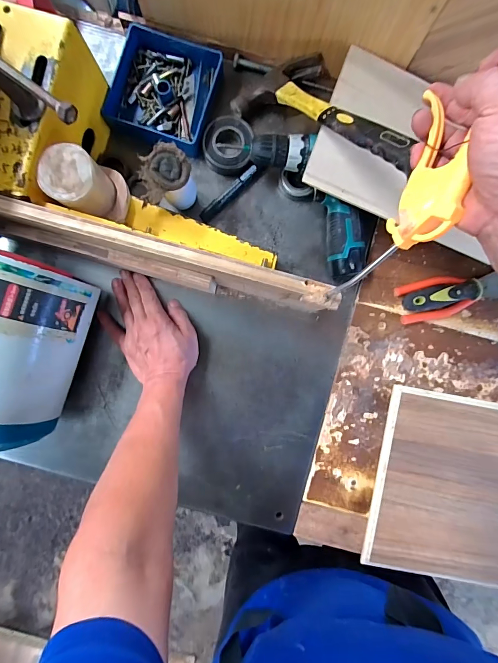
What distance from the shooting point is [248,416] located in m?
0.523

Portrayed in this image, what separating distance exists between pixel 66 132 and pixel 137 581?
1.580 feet

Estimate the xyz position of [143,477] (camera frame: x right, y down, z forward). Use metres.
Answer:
(-0.100, 0.139, 0.332)

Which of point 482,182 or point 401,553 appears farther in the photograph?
point 401,553

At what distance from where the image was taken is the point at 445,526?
1.747 ft

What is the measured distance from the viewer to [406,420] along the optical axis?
0.517 meters

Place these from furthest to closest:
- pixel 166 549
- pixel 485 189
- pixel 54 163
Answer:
pixel 54 163, pixel 166 549, pixel 485 189

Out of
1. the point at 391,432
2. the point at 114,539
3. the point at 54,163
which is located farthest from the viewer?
the point at 391,432

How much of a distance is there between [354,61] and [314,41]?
6.5cm

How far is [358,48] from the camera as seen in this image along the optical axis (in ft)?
1.485

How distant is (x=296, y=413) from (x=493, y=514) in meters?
0.343

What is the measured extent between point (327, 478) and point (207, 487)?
0.601ft

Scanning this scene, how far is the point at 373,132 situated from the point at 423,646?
19.14 inches

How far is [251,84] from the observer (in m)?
0.516

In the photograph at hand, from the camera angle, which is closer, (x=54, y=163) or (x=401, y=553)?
(x=54, y=163)

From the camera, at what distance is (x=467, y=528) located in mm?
535

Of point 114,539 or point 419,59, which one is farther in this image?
point 419,59

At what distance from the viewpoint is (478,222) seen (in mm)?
254

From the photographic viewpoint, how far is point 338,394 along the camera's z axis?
1.732ft

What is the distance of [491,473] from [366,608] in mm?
275

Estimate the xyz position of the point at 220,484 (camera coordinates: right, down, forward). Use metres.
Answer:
(-0.043, 0.232, 0.530)

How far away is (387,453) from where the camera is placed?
0.519 meters

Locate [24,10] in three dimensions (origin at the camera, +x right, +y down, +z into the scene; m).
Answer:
(-0.252, -0.360, 0.391)
